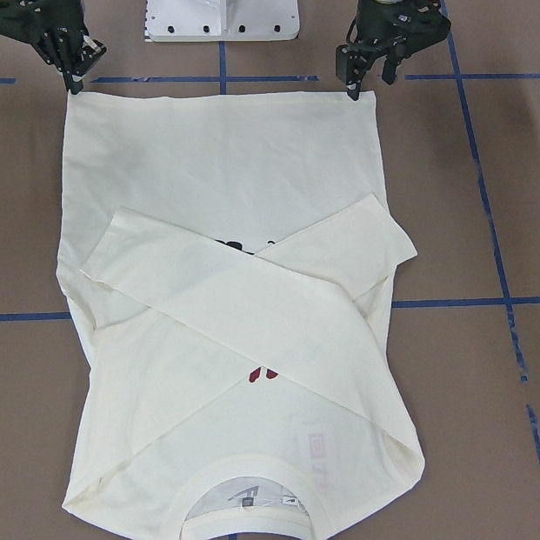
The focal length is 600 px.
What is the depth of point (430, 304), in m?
0.853
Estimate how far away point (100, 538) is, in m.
0.707
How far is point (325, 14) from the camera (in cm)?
107.1
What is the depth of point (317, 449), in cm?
75.7
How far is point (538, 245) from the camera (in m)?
0.900
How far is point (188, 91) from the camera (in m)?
0.983
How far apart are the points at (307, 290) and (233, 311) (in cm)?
10.7
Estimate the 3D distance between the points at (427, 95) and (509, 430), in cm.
54.0
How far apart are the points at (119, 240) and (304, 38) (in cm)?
47.7
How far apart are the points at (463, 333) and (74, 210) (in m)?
0.586
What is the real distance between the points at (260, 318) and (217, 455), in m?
0.184
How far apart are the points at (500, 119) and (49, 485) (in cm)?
86.2
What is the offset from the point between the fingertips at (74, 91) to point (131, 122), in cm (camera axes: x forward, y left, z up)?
4.6, -7.6, -3.8
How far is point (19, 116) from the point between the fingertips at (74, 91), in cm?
11.8
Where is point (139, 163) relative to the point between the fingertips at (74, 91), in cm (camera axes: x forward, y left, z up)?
1.7, -9.5, -10.7
